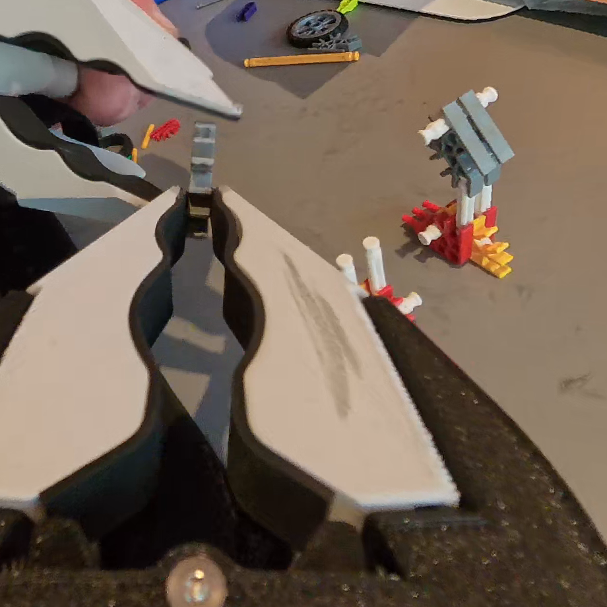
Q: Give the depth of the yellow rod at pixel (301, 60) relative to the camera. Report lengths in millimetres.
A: 372
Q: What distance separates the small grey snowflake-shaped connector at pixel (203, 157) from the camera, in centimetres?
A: 13.9
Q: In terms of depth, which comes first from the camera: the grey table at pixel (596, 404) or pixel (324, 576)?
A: pixel (324, 576)
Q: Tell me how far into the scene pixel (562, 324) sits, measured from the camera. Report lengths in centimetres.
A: 22.5
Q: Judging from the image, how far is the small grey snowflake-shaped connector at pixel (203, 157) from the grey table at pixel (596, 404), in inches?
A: 6.1
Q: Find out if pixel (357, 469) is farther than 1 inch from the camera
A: Yes.
